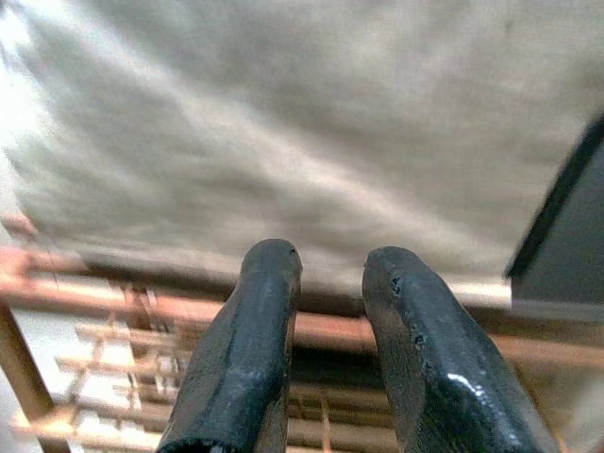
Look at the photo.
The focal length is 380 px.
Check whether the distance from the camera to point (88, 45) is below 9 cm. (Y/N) N
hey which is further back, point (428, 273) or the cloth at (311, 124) the cloth at (311, 124)
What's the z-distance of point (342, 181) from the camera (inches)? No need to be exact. 9 in
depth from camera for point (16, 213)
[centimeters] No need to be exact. 25 cm
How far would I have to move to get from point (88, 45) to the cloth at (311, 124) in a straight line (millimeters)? 119 mm
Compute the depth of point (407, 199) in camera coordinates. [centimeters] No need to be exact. 23 cm
